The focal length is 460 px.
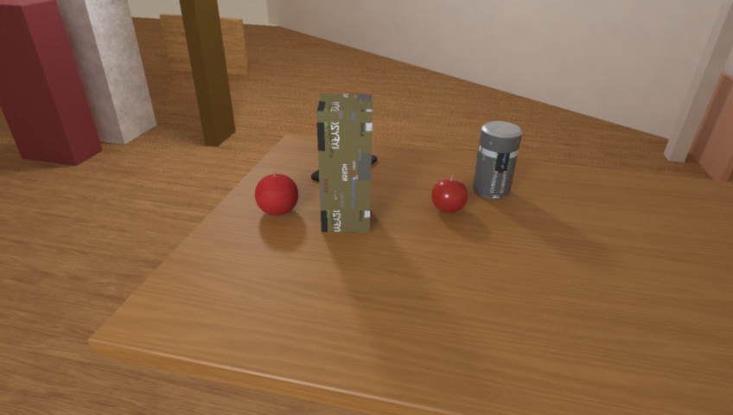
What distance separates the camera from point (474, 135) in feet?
8.644

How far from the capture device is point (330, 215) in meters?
0.695

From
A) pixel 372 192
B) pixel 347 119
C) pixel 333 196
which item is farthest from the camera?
pixel 372 192

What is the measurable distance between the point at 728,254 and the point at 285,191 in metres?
0.667

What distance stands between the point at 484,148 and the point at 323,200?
11.35 inches

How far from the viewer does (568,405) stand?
0.460 m

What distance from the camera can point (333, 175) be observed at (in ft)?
2.161

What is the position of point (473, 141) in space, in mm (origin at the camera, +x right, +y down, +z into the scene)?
(593, -368, 2560)

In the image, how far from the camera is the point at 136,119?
249.7cm

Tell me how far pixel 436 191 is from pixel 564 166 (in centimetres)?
33.9

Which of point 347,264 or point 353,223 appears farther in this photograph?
point 353,223

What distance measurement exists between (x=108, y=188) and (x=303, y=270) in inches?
69.92

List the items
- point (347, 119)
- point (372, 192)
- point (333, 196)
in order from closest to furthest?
point (347, 119)
point (333, 196)
point (372, 192)

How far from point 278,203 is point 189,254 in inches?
5.84

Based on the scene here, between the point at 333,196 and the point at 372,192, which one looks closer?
the point at 333,196

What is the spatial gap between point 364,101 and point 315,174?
0.247 meters

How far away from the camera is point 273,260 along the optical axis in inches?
25.58

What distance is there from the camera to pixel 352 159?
0.646m

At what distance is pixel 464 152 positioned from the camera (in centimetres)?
243.2

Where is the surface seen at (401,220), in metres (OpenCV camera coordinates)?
(0.056, 0.022, 0.742)

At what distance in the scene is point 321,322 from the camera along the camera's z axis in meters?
0.551

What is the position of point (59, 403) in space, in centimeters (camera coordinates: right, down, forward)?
(-75.8, 48.3, 113.6)

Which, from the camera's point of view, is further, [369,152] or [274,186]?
[274,186]
